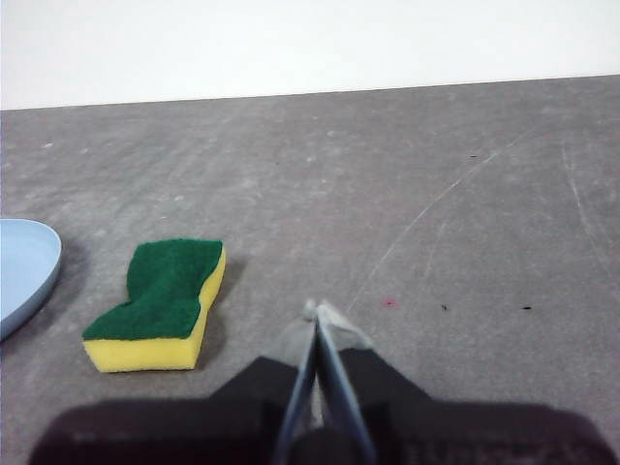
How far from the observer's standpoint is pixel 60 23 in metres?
0.756

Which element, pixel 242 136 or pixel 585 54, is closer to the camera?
pixel 242 136

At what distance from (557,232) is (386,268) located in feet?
0.482

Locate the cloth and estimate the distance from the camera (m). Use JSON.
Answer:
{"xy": [160, 306], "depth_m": 0.274}

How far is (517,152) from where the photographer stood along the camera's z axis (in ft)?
1.608

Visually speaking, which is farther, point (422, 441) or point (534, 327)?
point (534, 327)

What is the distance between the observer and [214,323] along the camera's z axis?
1.010 ft

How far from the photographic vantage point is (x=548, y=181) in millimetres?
429

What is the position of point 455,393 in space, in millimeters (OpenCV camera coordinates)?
(77, 91, 244)

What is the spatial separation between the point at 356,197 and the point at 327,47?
396 millimetres

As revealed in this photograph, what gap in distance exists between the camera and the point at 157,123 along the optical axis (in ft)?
2.284

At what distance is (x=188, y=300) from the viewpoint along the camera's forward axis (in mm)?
287

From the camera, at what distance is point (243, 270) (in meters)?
0.355

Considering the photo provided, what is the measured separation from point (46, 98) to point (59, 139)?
0.236m

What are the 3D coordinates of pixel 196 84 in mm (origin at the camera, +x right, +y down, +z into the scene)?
(-219, -264, 791)

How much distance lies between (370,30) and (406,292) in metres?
0.536

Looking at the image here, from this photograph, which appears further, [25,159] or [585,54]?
[585,54]

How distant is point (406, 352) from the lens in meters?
0.271
